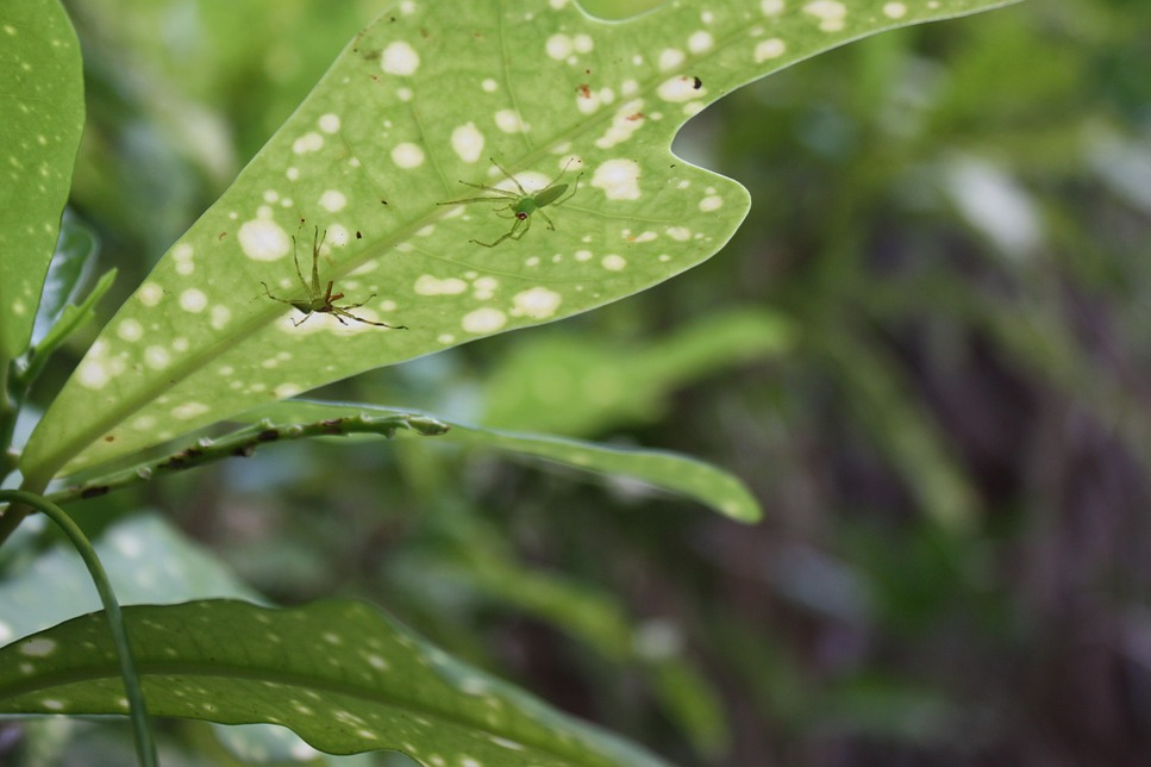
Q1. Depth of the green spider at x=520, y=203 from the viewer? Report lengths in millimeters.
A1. Approximately 208 mm.

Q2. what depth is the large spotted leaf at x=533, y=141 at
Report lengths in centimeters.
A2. Close to 20.8 cm.

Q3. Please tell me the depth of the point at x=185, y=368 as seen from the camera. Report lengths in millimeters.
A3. Somewhere near 215 mm.

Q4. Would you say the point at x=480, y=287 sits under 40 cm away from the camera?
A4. Yes.

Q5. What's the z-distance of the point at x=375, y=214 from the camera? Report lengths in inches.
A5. It's about 8.3 in away.

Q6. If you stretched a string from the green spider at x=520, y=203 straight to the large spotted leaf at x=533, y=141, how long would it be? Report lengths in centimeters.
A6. They're about 0.9 cm apart.

